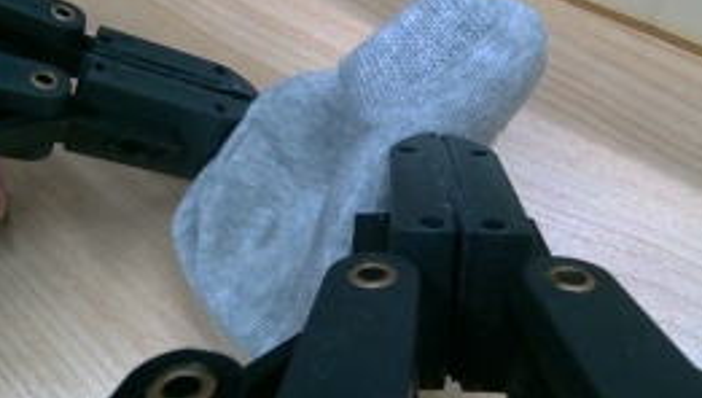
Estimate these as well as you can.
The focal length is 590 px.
point (606, 22) range from camera	171mm.
point (130, 173) depth estimate	170mm.
depth at point (453, 160)	85mm.
point (307, 348) camera distance	59mm.
3D dist point (606, 22) to point (493, 181)	118mm.
point (507, 44) to point (130, 173) dist	118mm.
point (197, 237) to point (307, 348) dist	61mm.
